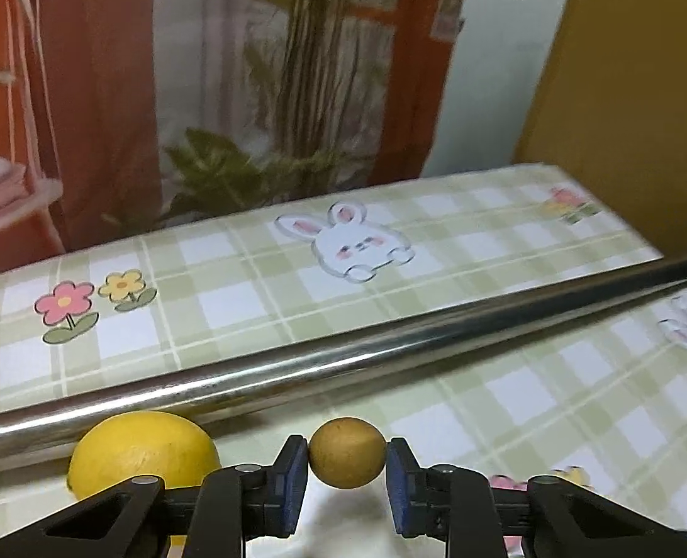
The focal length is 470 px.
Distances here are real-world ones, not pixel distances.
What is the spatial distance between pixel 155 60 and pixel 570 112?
0.445 m

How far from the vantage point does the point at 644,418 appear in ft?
0.808

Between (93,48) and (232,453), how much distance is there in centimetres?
37.8

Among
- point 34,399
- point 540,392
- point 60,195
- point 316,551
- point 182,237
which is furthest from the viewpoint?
point 60,195

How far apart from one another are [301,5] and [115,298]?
35.4cm

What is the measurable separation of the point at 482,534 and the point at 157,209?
0.510m

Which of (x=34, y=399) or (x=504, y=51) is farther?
(x=504, y=51)

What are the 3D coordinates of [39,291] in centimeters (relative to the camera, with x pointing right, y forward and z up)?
(-19.7, 26.0, -0.2)

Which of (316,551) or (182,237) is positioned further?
(182,237)

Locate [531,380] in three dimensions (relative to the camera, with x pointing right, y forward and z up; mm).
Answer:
(111, 258, -58)

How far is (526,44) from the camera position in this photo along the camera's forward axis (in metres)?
0.963

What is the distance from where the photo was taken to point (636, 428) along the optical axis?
0.239 meters

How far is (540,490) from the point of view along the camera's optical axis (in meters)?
0.086

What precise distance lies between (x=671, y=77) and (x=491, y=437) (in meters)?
0.445

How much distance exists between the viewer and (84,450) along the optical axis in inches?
5.68

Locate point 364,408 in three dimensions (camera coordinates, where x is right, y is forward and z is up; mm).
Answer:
(11, 230, -65)

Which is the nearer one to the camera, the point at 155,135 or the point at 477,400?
the point at 477,400

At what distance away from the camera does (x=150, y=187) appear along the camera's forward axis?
484mm

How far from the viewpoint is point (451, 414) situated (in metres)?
0.234

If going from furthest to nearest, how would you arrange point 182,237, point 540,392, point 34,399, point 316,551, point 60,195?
point 60,195 → point 182,237 → point 540,392 → point 34,399 → point 316,551

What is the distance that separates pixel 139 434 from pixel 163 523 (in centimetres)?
7.1

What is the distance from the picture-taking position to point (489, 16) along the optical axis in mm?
856

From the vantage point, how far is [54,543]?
6.0 cm
